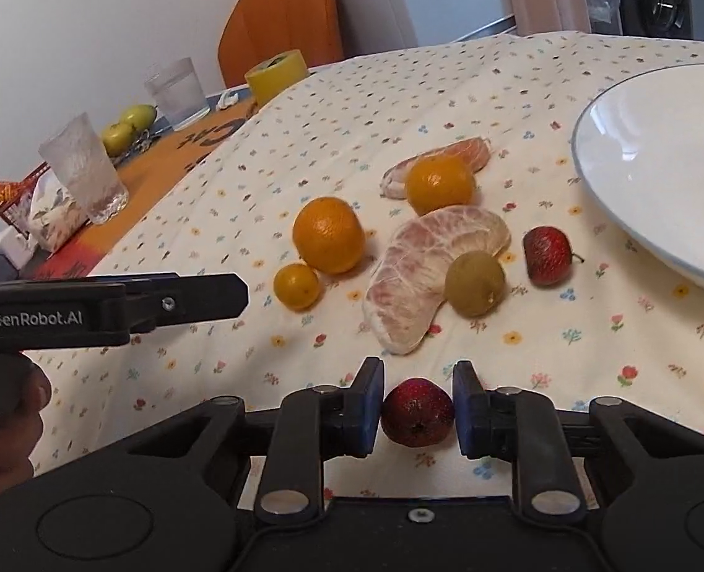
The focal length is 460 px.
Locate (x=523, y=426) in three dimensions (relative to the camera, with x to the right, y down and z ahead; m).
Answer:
(0.031, 0.027, 0.080)

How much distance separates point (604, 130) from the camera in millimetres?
206

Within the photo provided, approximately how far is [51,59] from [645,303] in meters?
1.401

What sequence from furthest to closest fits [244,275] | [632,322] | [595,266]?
[244,275], [595,266], [632,322]

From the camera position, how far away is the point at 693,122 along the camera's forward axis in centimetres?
20.5

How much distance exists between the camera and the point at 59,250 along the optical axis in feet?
1.740

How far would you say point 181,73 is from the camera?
2.113 ft

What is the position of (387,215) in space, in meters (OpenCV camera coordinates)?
(0.021, -0.043, 0.279)

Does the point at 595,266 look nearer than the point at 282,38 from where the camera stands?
Yes

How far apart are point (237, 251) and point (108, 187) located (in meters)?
0.304

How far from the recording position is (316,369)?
21.2 cm

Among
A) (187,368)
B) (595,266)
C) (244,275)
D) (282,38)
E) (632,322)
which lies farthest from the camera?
(282,38)

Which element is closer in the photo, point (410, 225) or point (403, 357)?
point (403, 357)

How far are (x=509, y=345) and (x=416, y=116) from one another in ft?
0.823

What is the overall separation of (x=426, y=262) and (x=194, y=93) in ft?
2.021

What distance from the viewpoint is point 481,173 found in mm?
272

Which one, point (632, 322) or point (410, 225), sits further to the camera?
point (410, 225)

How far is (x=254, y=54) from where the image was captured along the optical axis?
118.3cm

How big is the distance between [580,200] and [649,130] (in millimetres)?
63

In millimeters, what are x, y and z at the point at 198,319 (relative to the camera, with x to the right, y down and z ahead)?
(-61, 14, 177)

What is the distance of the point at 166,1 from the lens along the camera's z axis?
1.064 metres

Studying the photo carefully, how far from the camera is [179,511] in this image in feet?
0.182

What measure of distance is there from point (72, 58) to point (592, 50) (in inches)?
50.10
